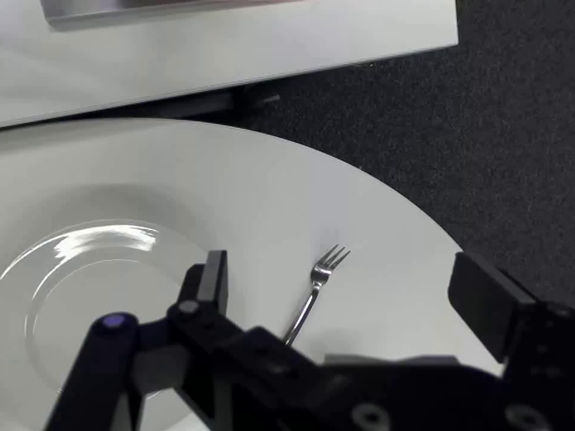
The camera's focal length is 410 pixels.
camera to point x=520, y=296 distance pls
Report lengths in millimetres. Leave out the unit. 125
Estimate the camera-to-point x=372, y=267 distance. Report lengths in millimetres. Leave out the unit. 538
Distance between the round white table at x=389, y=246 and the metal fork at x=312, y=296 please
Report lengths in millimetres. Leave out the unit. 121
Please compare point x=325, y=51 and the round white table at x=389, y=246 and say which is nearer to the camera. point x=325, y=51
